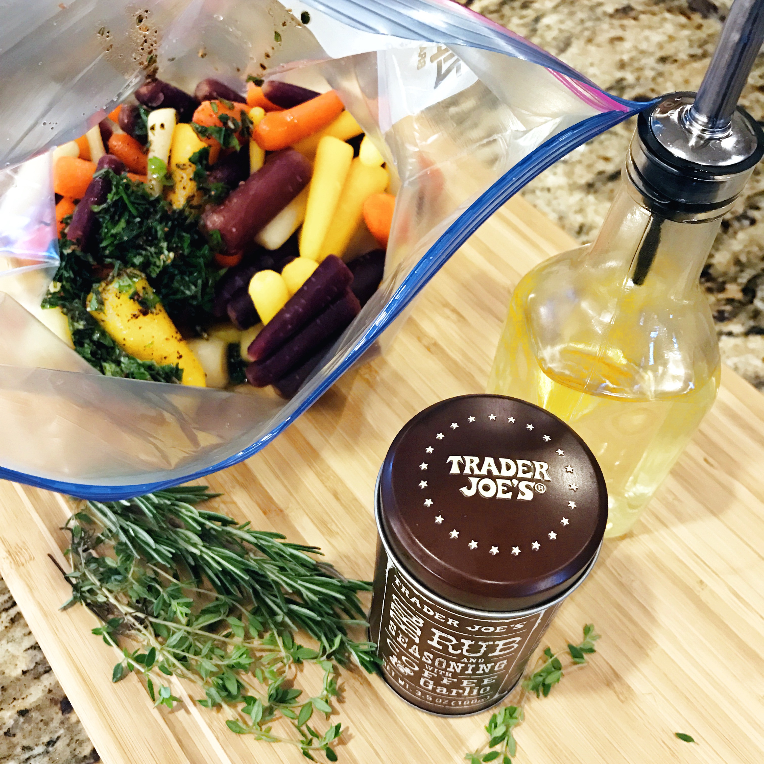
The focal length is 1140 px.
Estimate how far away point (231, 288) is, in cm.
41.3
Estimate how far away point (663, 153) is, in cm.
29.2
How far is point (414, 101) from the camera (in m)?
0.368
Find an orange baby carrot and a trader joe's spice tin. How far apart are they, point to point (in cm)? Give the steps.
Orange baby carrot: pixel (297, 121), depth ≈ 41.5 cm
Trader joe's spice tin: pixel (477, 546), depth ≈ 29.4 cm
Offset in the image plane ≈ 14.8 cm
Depth offset = 41.5 − 29.4 = 12.1 cm
Distance = √(offset in the image plane² + depth offset²) = √(14.8² + 12.1²) = 19.1 cm
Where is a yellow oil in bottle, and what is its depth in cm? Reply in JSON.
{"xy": [600, 413], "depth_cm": 35.0}
